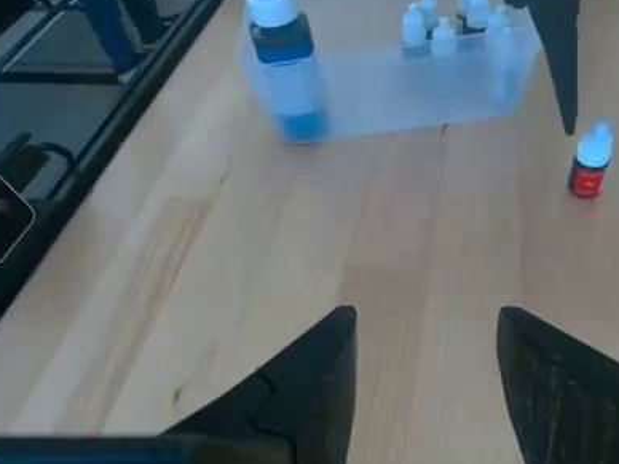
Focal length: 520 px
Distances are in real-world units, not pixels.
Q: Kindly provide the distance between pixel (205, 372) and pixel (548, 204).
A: Around 8.1 inches
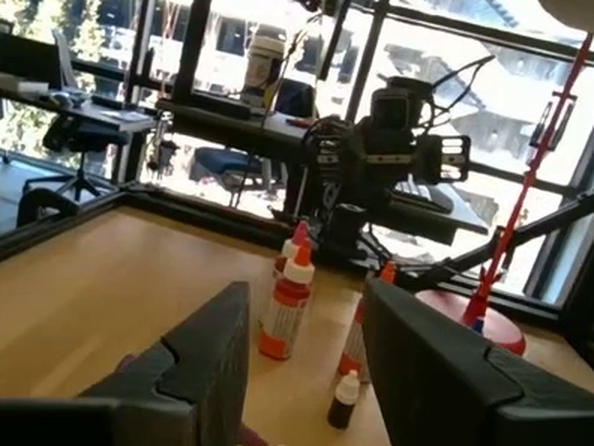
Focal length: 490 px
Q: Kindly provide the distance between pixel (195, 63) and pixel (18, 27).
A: Around 113.9 inches
